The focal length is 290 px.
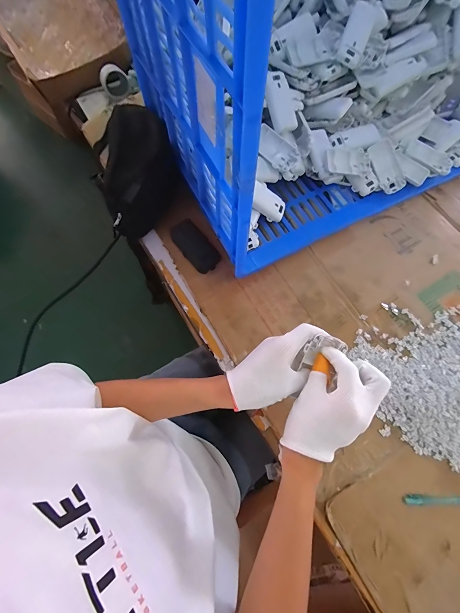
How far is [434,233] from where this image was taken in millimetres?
558

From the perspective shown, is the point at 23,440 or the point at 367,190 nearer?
the point at 23,440

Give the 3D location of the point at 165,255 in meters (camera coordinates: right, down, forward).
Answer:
(-0.125, -0.098, 0.551)

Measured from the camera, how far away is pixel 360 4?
0.477 metres

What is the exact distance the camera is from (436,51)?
0.504 m

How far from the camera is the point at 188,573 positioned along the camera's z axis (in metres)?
0.308

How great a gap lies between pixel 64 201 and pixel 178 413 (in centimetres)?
167.6

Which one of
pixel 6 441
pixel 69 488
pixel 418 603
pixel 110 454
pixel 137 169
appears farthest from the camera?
pixel 137 169

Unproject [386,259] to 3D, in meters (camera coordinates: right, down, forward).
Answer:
(0.292, -0.088, 0.535)

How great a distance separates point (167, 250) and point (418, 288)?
46.7 centimetres

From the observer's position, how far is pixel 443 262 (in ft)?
1.753

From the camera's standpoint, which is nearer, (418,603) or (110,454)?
(110,454)

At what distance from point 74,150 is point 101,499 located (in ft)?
5.307

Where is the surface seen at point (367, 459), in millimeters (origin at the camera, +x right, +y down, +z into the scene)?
(205, 227, 425)

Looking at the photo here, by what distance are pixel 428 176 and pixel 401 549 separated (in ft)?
2.030

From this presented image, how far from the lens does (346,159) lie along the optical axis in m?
0.518

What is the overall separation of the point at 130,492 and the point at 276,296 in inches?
14.15

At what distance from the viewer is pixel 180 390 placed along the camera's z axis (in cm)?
36.3

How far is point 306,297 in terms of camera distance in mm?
516

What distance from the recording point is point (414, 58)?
1.669 ft

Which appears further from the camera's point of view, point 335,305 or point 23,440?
point 335,305

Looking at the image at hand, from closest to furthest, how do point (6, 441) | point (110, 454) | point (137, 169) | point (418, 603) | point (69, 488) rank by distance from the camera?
point (6, 441), point (69, 488), point (110, 454), point (418, 603), point (137, 169)

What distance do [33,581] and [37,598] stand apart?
0.010 m
